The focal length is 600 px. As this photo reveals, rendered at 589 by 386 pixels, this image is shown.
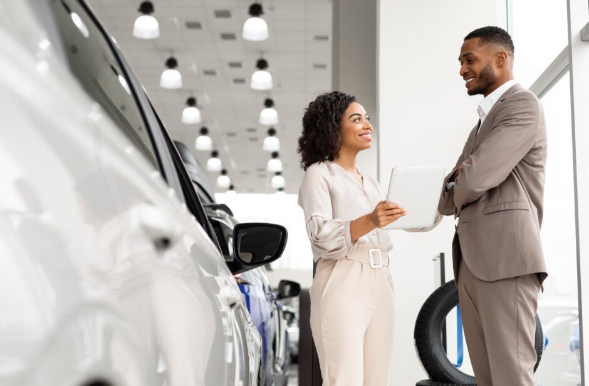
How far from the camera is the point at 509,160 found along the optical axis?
2029 mm

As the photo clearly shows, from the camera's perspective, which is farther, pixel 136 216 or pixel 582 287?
pixel 582 287

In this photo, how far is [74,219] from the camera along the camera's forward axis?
496 millimetres

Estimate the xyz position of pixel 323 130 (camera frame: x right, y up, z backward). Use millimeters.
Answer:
(121, 265, -2551)

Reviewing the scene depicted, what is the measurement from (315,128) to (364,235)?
53cm

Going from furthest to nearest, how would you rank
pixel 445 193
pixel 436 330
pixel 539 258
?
1. pixel 436 330
2. pixel 445 193
3. pixel 539 258

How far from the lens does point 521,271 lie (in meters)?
1.96

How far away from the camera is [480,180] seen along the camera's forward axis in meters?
2.03

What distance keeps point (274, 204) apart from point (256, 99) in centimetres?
1115

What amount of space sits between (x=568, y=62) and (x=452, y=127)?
1056 millimetres

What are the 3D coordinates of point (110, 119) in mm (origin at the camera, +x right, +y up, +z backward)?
(-216, 86, -705)

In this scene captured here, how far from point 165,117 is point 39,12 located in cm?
1332

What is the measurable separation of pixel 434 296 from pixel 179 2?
21.2ft

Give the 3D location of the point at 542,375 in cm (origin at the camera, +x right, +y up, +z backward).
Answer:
(169, -124, -409)

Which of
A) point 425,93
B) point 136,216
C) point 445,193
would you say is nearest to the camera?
point 136,216

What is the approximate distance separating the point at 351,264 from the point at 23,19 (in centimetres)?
189

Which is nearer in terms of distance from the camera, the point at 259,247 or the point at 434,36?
the point at 259,247

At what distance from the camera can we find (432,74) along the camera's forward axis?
4.79 m

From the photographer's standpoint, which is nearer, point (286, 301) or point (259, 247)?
point (259, 247)

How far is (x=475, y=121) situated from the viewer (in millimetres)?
4637

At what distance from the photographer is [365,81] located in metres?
6.77

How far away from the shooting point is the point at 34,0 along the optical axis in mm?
602

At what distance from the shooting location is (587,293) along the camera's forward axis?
107 inches
